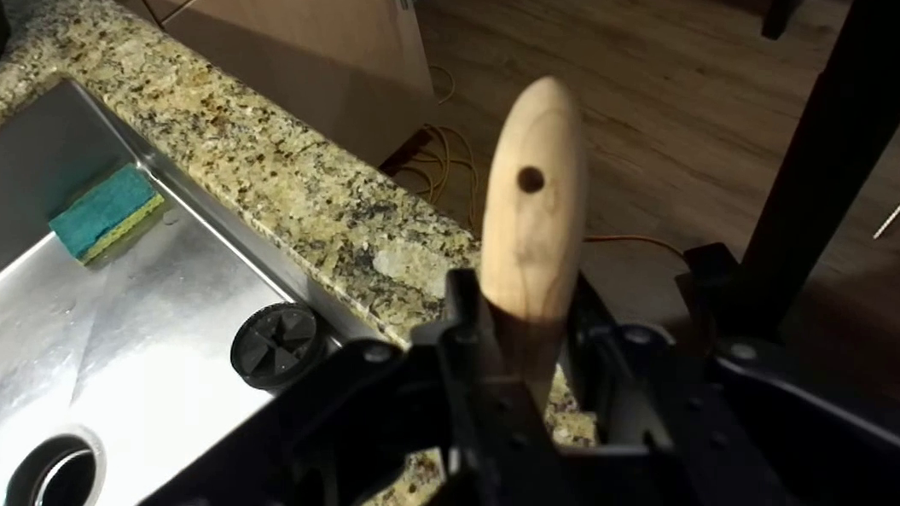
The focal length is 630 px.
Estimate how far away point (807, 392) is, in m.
0.110
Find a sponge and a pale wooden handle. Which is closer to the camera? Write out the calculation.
Sponge: pixel (107, 210), depth ≈ 69.4 cm
Pale wooden handle: pixel (536, 221), depth ≈ 13.7 cm
Depths: 13.7 < 69.4
Answer: pale wooden handle
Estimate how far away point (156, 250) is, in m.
0.678
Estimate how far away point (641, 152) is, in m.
1.420
